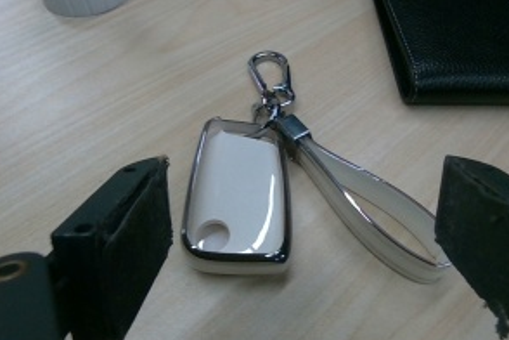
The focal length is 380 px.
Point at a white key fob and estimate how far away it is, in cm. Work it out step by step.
Position in the image: (236, 228)
Edge pixels: (187, 196), (288, 196)
Apparent size = 288 - 187 = 101 px
Real size ≈ 3.9 cm
Depth = focal length × real size / apparent size = 380 × 3.9 / 101 = 14.7 cm
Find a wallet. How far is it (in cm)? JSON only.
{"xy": [480, 52], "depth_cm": 19.6}
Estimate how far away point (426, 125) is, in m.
0.187
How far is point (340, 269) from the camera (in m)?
0.142
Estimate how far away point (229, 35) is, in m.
0.228
